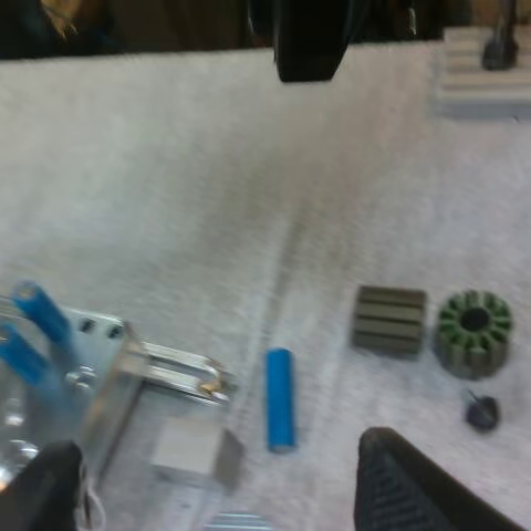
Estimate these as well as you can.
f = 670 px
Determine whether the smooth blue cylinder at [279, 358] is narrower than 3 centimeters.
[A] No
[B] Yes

B

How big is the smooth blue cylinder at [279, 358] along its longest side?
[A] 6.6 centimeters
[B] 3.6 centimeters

A

